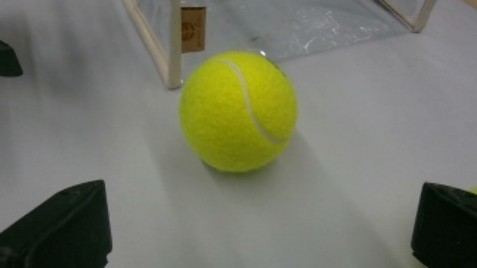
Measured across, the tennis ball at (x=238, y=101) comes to 6.1 cm.
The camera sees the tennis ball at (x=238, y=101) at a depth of 15.0 cm.
